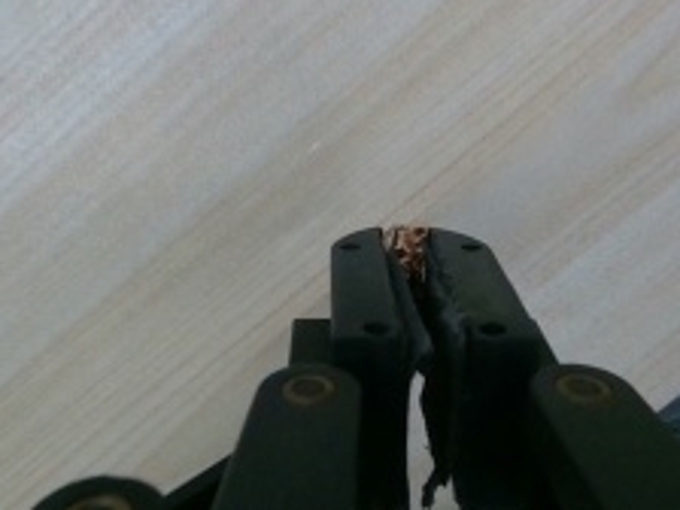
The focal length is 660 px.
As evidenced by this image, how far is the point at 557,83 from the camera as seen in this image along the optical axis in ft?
0.469

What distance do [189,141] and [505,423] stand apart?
9.2cm

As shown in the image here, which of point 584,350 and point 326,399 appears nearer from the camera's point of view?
point 326,399

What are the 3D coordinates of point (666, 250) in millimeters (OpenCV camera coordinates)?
(77, -1, 153)

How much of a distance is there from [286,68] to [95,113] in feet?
0.135

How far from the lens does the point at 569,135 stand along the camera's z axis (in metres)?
0.145

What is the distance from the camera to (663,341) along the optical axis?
15.8 cm

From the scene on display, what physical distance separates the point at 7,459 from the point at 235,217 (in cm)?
7.8

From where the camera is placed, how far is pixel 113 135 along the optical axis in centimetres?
13.9

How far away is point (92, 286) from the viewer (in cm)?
14.6

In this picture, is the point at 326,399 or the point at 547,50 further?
the point at 547,50

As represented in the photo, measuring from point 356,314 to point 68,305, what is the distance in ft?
0.286

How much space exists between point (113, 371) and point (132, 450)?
20 millimetres

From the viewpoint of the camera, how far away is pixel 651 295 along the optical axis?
0.155 metres

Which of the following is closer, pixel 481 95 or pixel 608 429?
pixel 608 429

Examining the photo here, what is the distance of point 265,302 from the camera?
149 mm

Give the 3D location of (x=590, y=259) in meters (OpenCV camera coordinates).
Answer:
(0.058, 0.001, 0.152)

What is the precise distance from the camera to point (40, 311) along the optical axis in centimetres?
14.7

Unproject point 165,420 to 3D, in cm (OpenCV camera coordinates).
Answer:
(-4.0, 3.8, 15.4)

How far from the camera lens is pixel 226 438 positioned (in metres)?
0.156
